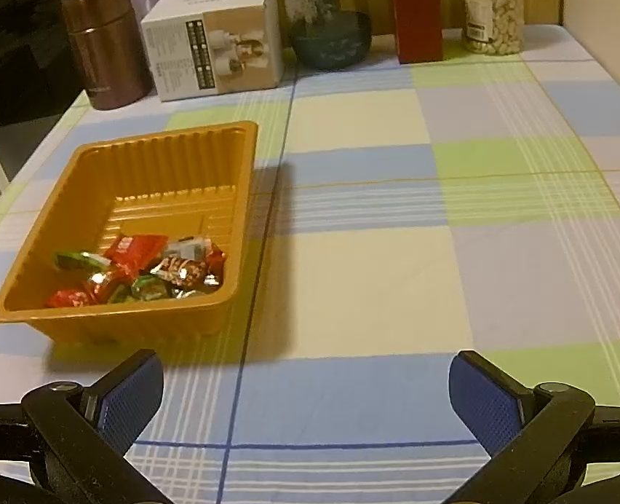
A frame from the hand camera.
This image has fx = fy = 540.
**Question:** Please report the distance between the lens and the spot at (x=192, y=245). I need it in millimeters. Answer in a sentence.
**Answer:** The distance between the lens and the spot at (x=192, y=245) is 495mm.

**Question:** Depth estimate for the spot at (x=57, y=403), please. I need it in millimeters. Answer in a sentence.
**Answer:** In this image, the depth of the spot at (x=57, y=403) is roughly 83mm.

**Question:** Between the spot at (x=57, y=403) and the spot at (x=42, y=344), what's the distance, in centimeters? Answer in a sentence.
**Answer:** As the crow flies, the spot at (x=57, y=403) to the spot at (x=42, y=344) is 42.1cm.

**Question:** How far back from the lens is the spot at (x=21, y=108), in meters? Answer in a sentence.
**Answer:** Looking through the camera, the spot at (x=21, y=108) is about 1.064m away.

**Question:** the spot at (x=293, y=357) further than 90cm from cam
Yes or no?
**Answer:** No.

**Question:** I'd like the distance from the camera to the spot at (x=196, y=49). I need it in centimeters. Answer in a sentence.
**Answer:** The spot at (x=196, y=49) is at a depth of 73.8cm.

